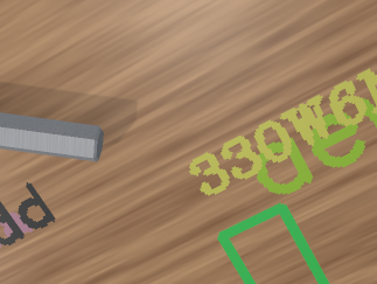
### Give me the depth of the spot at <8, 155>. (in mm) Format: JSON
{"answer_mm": 150}

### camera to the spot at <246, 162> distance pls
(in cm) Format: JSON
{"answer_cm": 14.6}

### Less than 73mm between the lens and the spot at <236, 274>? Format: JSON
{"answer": false}

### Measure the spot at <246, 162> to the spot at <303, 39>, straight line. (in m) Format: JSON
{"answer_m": 0.036}

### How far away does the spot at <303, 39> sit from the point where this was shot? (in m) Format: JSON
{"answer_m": 0.135}

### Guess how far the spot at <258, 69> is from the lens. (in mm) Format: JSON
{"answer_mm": 138}

